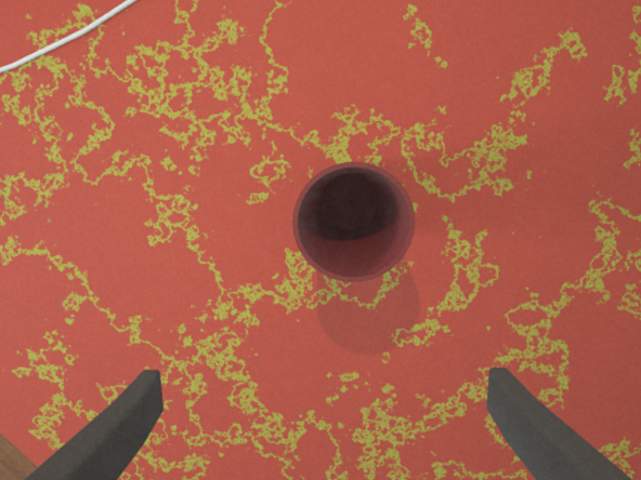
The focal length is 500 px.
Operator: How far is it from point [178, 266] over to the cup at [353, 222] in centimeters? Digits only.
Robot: 14.6
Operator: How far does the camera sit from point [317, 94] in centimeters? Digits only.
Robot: 37.2
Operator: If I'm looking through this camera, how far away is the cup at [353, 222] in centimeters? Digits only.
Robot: 38.7
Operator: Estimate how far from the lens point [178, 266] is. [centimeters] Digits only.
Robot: 40.3
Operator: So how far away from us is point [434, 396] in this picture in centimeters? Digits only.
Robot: 41.9
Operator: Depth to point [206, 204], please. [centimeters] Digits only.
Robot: 39.2
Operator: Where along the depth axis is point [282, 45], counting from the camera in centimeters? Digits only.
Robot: 36.6
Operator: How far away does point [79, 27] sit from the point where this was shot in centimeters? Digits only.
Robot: 36.8
